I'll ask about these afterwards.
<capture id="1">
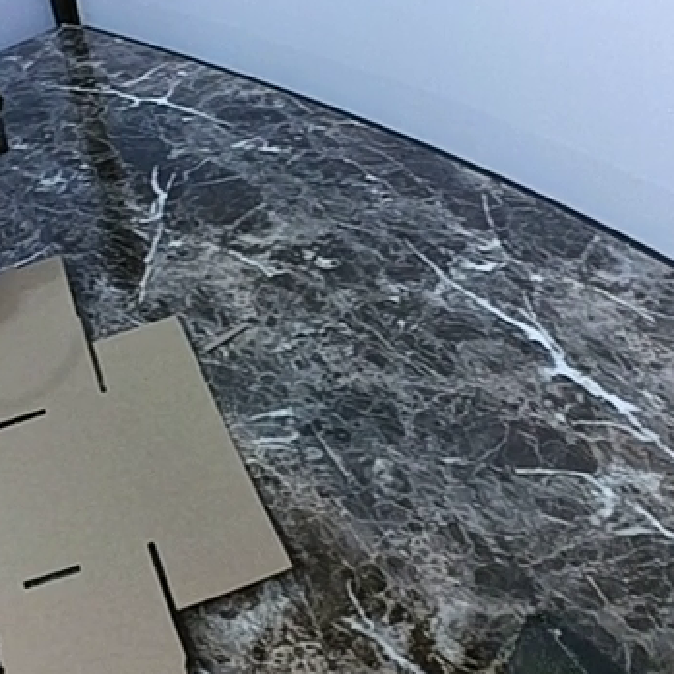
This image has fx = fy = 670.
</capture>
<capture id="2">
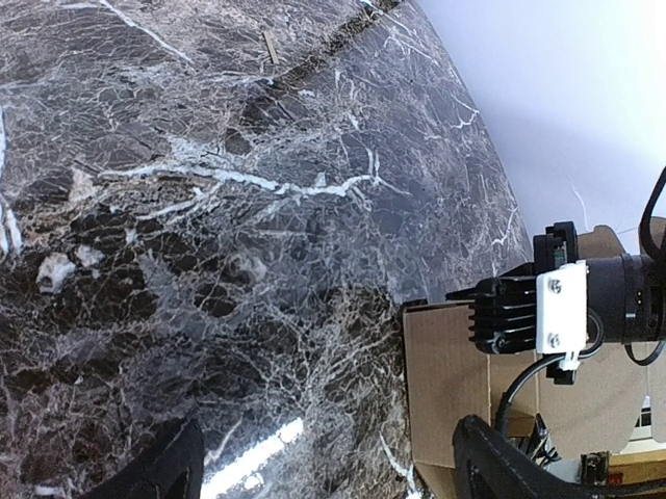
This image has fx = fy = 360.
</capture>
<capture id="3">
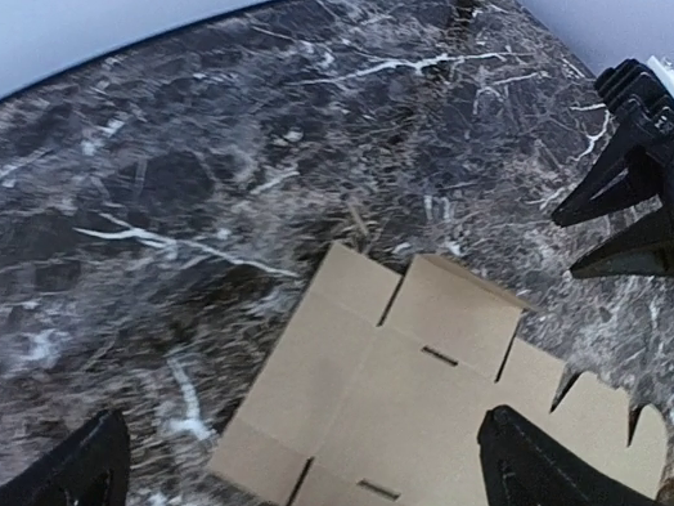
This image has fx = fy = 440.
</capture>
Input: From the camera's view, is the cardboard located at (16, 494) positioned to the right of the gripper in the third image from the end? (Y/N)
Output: N
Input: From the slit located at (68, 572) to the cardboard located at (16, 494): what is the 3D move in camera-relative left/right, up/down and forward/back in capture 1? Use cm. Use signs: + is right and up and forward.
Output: -3.7, 2.9, 3.3
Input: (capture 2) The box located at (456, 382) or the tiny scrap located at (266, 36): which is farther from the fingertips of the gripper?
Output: tiny scrap
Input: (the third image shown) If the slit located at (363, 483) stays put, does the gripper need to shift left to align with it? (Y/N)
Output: N
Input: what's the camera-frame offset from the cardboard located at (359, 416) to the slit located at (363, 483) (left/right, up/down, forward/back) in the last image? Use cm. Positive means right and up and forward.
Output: 0.2, -4.1, -2.3
